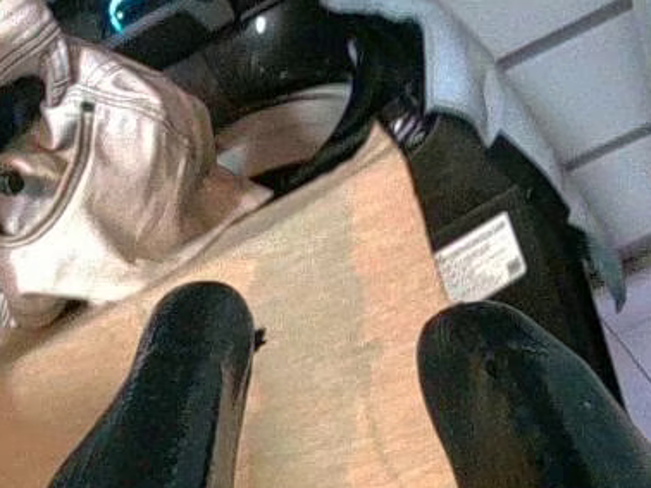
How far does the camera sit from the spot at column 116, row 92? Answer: 42.7 cm
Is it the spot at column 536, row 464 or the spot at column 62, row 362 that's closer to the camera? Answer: the spot at column 536, row 464
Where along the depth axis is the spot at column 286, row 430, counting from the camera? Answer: 43.3 cm
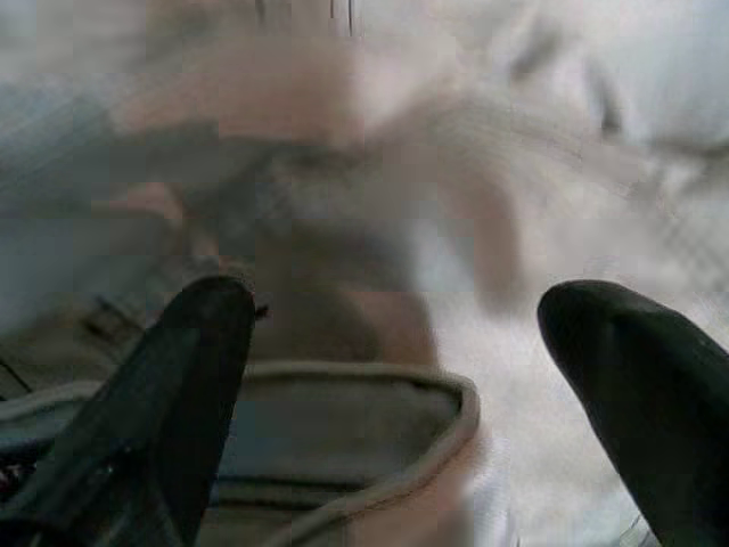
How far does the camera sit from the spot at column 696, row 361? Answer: 6.4 cm
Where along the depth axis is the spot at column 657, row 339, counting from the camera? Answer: 7.2 cm
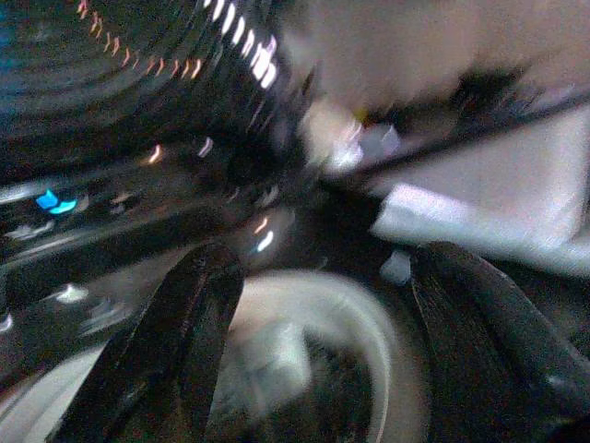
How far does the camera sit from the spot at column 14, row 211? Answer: 34.1 cm
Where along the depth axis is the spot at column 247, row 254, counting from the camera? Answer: 47.3 cm
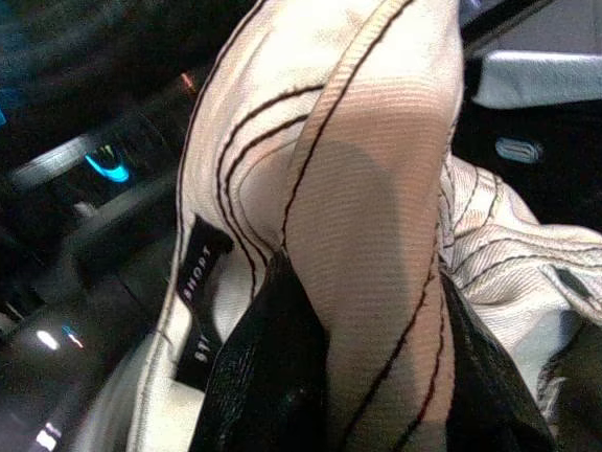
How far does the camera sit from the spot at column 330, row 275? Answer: 6.2 cm
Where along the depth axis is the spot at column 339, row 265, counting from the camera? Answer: 6.1 cm
